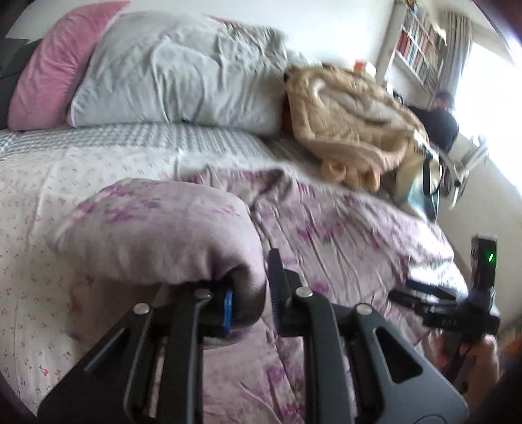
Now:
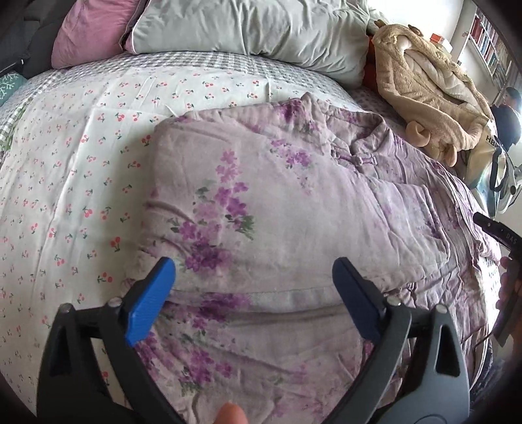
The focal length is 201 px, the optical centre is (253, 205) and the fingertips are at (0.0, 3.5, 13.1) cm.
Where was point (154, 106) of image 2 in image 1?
[87, 191]
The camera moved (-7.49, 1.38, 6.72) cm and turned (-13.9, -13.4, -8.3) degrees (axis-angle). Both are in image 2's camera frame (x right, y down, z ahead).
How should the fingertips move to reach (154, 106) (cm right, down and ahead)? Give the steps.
Same point in image 1: (87, 191)
Lens distortion: too large to triangulate
Depth: about 25.3 cm
Right of the camera: about -15.0 cm
Down from the camera: about -15.2 cm
From the fingertips = (right, down, depth) - fingertips = (-15.0, -15.2, 25.3) - (0.0, 3.5, 13.1) = (-15.0, -18.7, 12.2) cm
Would the fingertips close on that exact spot? no
